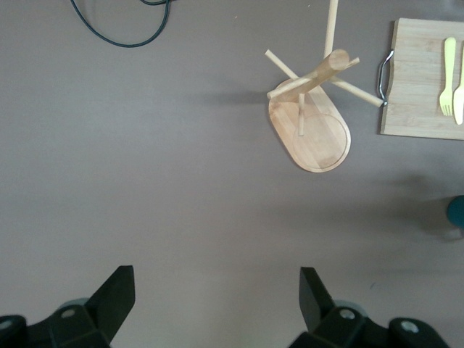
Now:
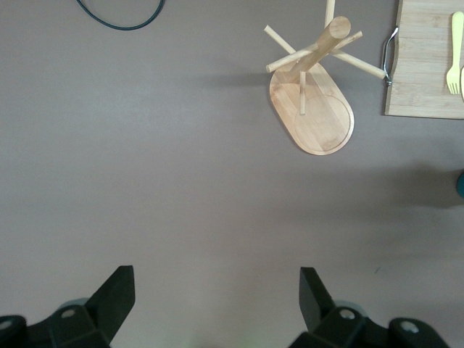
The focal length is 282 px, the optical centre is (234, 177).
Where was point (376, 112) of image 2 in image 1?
[372, 131]
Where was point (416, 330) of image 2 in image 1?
on the gripper
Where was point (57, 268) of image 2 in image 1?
[53, 281]
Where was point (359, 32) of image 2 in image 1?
[357, 59]
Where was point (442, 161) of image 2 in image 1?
[436, 179]
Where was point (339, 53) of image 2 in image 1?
[337, 81]
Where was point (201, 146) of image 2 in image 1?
[200, 162]
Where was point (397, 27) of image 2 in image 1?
[392, 50]
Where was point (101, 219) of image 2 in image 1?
[98, 232]
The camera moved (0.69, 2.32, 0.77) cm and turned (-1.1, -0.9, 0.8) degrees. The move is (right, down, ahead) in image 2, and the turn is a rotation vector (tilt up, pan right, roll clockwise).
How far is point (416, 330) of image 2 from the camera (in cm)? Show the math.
In image 1: it moves with the camera, so can't triangulate
Estimated depth ≈ 9.3 cm
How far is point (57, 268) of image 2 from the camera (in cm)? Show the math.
In image 1: (53, 281)
Lens distortion: small
Corrected for the turn = (53, 281) rotated by (1.1, 0.9, -0.8) degrees = (62, 276)
Parallax in y = 276 - 268 = 8 px, too small to triangulate
Estimated depth ≈ 66.8 cm
